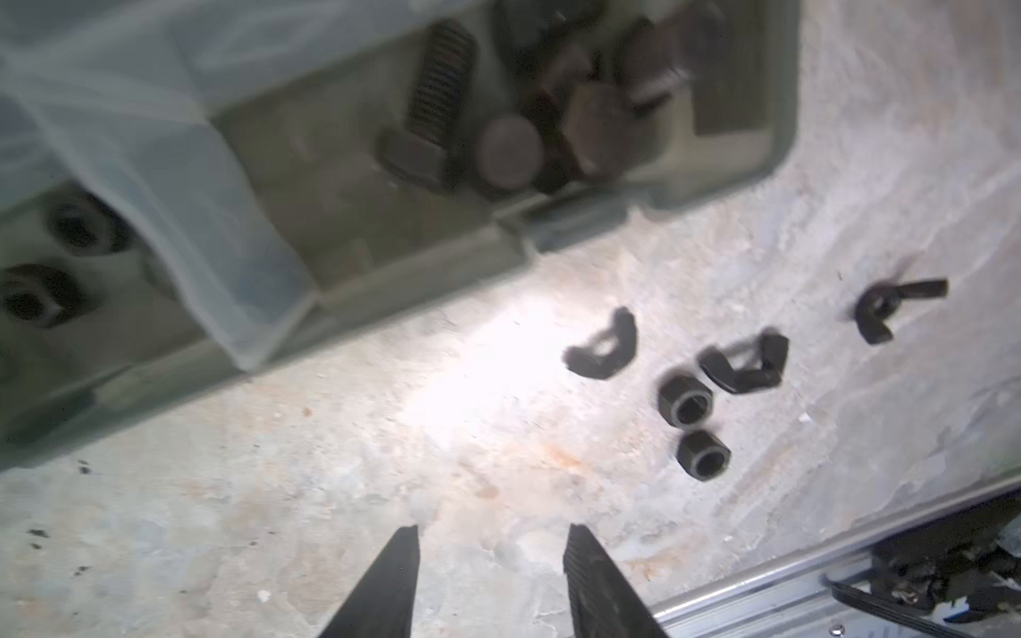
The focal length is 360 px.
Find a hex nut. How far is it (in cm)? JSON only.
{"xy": [686, 397], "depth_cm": 16.8}
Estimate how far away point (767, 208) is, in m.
0.142
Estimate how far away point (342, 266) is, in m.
0.134
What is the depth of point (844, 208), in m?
0.145
